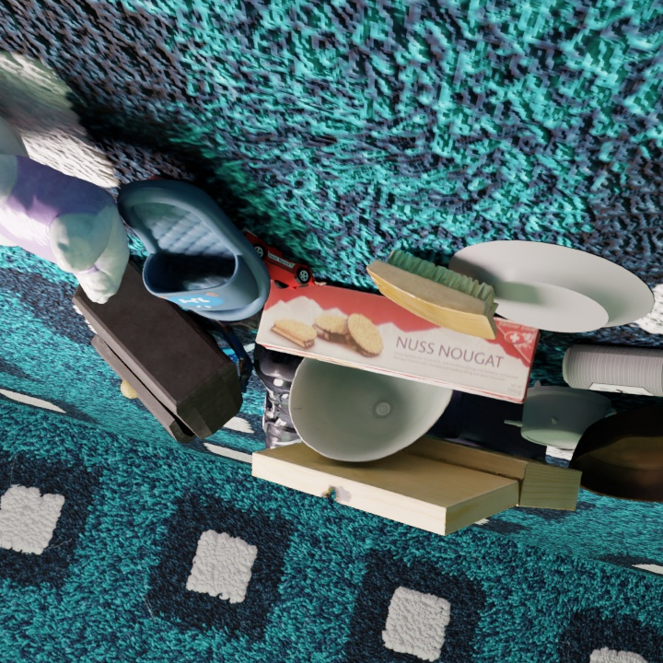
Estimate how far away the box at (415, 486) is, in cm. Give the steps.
Edges: (292, 444), (575, 508)
True size across the view ≈ 30.4 cm
Size in the image = √((575 - 292)² + (508 - 444)²) = 290 px
Focal length ≈ 840 px
Distance from the camera = focal length × true size / size in the image = 840 × 30.4 / 290 = 88.1 cm
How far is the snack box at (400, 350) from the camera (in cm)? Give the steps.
Edges: (262, 309), (531, 366)
True size across the view ≈ 27.1 cm
Size in the image = √((531 - 262)² + (366 - 309)²) = 275 px
Distance from the camera = focal length × true size / size in the image = 840 × 27.1 / 275 = 82.8 cm
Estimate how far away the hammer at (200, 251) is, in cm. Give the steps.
Edges: (130, 182), (251, 317)
True size across the view ≈ 18.1 cm
Size in the image = √((251 - 130)² + (317 - 182)²) = 181 px
Distance from the camera = focal length × true size / size in the image = 840 × 18.1 / 181 = 84.0 cm
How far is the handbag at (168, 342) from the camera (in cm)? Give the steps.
Edges: (76, 289), (207, 437)
True size across the view ≈ 22.9 cm
Size in the image = √((207 - 76)² + (437 - 289)²) = 198 px
Distance from the camera = focal length × true size / size in the image = 840 × 22.9 / 198 = 97.2 cm
